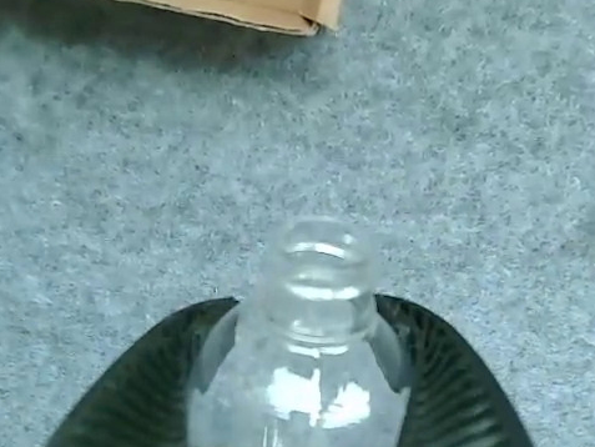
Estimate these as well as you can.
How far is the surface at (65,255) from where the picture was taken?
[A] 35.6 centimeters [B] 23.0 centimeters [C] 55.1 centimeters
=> [B]
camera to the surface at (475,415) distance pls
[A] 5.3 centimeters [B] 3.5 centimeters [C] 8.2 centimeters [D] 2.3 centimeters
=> [C]
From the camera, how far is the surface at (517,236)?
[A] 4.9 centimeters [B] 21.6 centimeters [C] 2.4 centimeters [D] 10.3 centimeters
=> [B]
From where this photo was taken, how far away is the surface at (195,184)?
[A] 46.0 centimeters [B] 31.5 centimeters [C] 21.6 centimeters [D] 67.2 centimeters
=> [C]
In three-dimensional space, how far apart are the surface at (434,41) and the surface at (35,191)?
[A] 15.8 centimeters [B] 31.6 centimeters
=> [A]
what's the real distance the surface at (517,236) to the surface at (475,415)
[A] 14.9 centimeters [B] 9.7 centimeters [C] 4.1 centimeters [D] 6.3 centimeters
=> [A]
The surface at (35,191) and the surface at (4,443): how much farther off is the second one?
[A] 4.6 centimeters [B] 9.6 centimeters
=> [A]
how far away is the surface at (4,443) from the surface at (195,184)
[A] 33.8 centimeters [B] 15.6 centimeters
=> [B]
